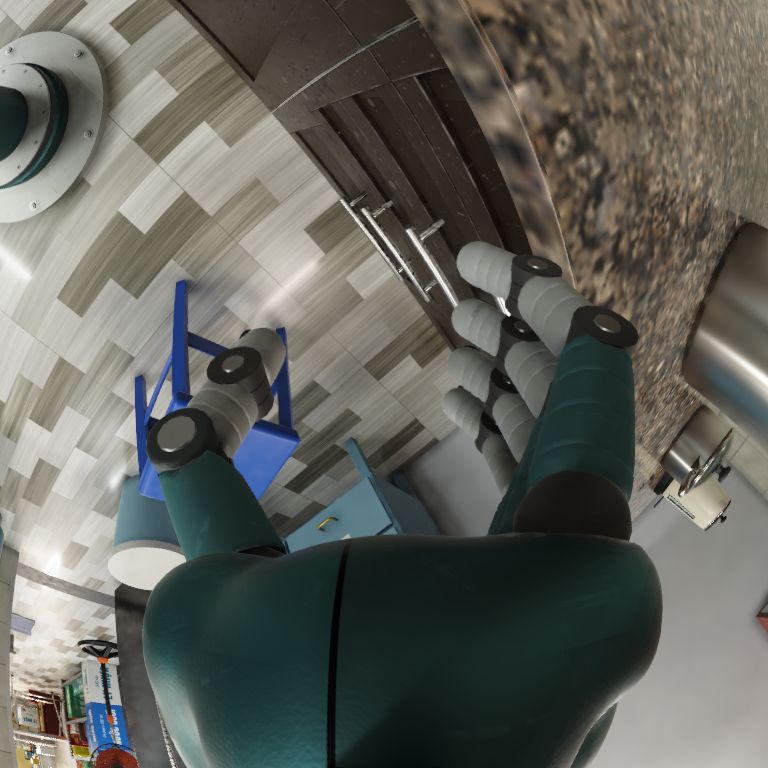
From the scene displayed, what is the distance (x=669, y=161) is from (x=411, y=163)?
0.843ft

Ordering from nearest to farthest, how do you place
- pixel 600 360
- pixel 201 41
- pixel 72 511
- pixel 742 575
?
pixel 600 360 < pixel 201 41 < pixel 742 575 < pixel 72 511

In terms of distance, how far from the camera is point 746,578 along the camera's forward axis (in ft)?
2.209

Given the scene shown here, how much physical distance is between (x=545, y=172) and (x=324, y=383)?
1144 mm

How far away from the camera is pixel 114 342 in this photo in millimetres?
832

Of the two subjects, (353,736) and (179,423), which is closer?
(353,736)

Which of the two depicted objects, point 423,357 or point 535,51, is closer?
point 535,51

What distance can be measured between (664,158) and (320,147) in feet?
1.913

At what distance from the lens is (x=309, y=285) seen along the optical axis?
1.007 metres

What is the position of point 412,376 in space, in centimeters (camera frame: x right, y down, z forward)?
(10.8, -2.9, 138.6)

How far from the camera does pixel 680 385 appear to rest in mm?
383

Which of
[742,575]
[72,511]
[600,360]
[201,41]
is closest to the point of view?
[600,360]

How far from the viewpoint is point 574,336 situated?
0.076m

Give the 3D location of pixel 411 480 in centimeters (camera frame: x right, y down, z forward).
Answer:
(12.9, 45.4, 167.4)

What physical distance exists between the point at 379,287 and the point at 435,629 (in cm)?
112.6

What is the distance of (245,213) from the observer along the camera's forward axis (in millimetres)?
813

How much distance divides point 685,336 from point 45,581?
8.507 ft

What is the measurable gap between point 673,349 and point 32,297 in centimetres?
131.0

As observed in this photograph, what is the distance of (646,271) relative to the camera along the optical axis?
19.6 centimetres

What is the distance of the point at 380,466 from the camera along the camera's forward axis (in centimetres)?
163.2

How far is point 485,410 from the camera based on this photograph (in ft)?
0.459

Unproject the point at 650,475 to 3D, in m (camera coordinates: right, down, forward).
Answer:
(0.599, 0.206, 0.651)

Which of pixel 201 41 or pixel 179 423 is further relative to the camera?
pixel 201 41
